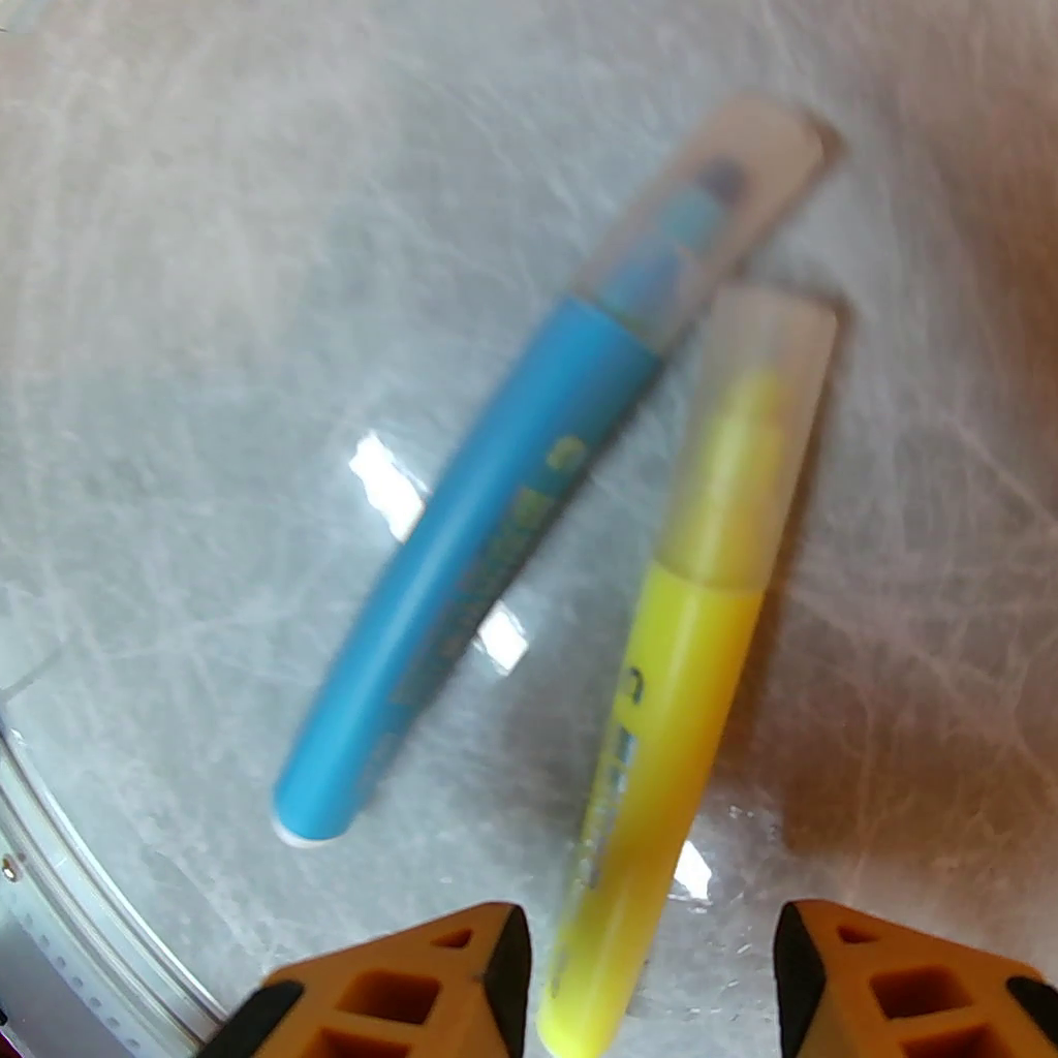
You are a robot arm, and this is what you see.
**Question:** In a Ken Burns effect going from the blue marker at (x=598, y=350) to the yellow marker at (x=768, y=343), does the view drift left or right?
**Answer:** right

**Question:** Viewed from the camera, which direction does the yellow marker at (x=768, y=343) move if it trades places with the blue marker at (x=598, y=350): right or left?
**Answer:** left

